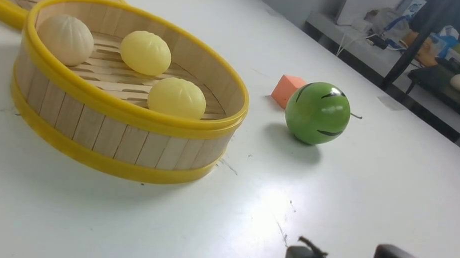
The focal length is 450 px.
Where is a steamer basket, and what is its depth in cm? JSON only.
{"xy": [79, 103], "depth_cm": 35.3}
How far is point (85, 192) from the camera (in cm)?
35.2
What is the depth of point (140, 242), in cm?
33.6
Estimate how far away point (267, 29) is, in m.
0.966
